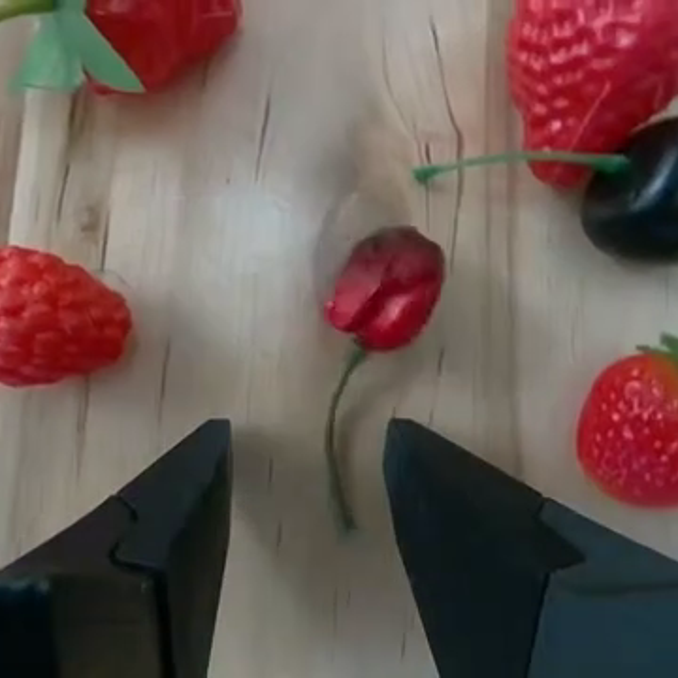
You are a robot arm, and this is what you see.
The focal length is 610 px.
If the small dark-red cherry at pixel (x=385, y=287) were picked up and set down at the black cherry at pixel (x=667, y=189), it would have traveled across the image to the right.
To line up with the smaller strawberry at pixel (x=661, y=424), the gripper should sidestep right.
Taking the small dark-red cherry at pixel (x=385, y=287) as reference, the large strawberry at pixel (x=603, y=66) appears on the right side in the photo.
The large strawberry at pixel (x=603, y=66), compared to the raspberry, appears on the right side in the image.
